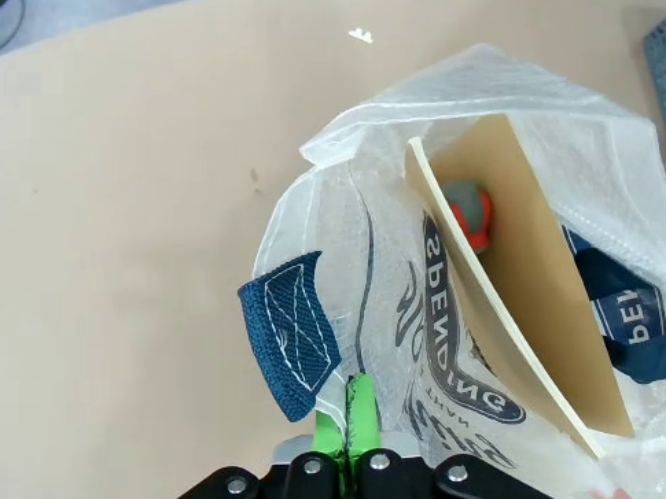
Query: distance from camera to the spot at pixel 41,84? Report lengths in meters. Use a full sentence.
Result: The spot at pixel 41,84 is at a depth of 0.374 meters.
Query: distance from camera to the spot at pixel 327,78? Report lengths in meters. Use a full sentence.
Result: The spot at pixel 327,78 is at a depth of 0.387 meters.
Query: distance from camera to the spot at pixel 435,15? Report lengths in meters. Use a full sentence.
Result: The spot at pixel 435,15 is at a depth of 0.396 meters.
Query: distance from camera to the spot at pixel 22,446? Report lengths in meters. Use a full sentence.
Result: The spot at pixel 22,446 is at a depth of 0.352 meters.
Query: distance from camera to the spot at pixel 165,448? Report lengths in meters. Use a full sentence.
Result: The spot at pixel 165,448 is at a depth of 0.360 meters.
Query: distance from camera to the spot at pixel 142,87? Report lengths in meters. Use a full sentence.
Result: The spot at pixel 142,87 is at a depth of 0.379 meters.
